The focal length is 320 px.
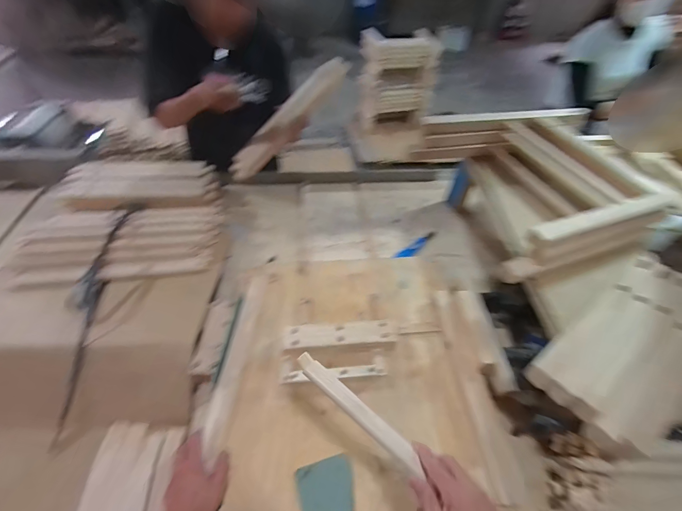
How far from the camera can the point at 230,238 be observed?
36.82 inches

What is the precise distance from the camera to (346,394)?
46.9cm

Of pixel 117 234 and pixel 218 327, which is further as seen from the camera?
pixel 117 234

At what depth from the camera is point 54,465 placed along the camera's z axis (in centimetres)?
59.3

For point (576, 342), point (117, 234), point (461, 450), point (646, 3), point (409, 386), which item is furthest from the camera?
point (646, 3)

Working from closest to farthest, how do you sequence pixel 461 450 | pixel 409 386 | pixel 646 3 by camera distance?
pixel 461 450 < pixel 409 386 < pixel 646 3

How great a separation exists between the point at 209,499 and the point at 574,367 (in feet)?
1.962

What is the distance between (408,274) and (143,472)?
0.699m

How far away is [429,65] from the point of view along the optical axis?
2385 millimetres

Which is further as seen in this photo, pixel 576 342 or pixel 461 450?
pixel 461 450

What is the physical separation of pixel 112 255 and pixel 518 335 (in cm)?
98.5

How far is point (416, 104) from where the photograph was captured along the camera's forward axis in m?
2.545

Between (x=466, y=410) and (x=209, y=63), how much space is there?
110.5 centimetres

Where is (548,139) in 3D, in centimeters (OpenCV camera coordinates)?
(58.6, -32.6, 90.9)

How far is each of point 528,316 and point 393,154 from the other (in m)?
2.116

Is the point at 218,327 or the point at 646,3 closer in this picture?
the point at 218,327

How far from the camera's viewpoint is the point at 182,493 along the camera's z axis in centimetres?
48.4

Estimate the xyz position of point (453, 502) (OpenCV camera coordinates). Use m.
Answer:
(0.132, 0.289, 0.377)

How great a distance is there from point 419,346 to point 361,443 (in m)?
0.243

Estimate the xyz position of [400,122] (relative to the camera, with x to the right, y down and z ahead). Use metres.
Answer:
(0.490, -1.085, 2.634)

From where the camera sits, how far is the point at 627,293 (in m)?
0.614

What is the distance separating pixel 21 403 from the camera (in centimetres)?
60.9

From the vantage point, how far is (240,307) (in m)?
0.751
